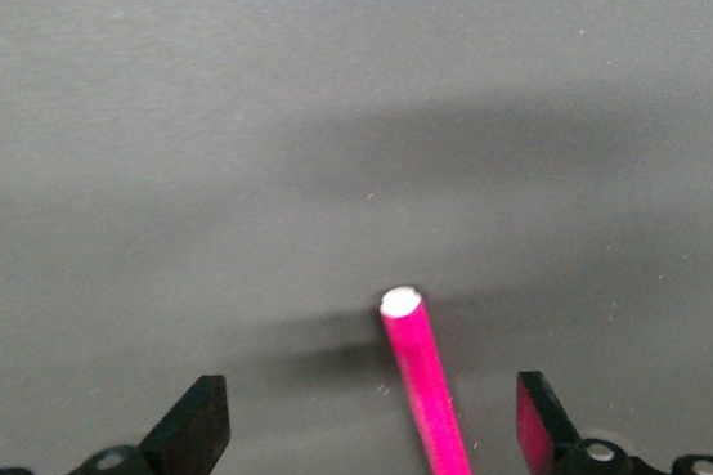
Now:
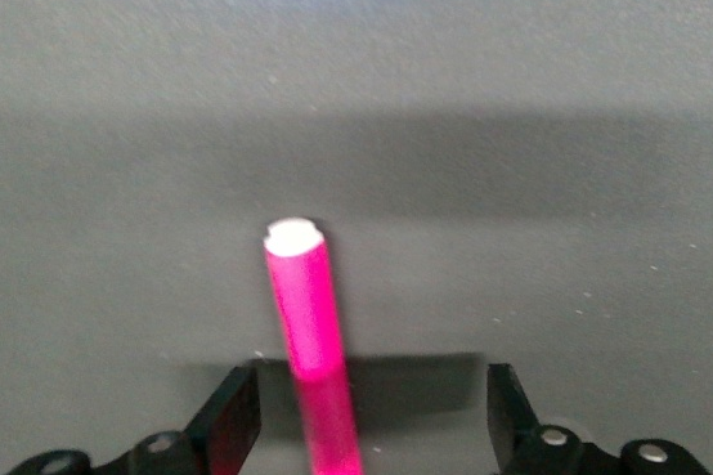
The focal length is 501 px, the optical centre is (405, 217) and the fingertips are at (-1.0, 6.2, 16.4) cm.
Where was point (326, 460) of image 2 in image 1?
[438, 450]
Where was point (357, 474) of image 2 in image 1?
[463, 461]
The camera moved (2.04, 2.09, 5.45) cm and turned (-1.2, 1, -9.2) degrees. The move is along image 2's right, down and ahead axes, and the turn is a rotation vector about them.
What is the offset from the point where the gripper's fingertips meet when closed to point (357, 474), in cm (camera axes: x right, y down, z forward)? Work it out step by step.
In image 1: (463, 461)
Lens distortion: small
Without the rotation = (463, 461) rotated by (1.2, -1, 9.2) degrees = (415, 453)
Disparity in x = 415 − 357 = 58 px
Pixels from centre = 415 − 405 = 10 px
Depth = (focal length × move right − pixels from centre × move ahead) / disparity = (501 × 2.04 − 10 × 5.45) / 58 = (1022.04 − 54.5) / 58 = 967.54 / 58 = 16.7 cm
Right of the camera = (x − centre x) × depth / focal length = (357 − 405) × 16.7 / 501 = -1.6 cm
Down from the camera = (y − centre y) × depth / focal length = (474 − 217) × 16.7 / 501 = 8.6 cm
Offset = (right, down, depth) − fingertips = (-1.6, 8.6, 16.7) − (-1.0, 6.2, 16.4) = (-0.6, 2.4, 0.3) cm
Between the fingers? no
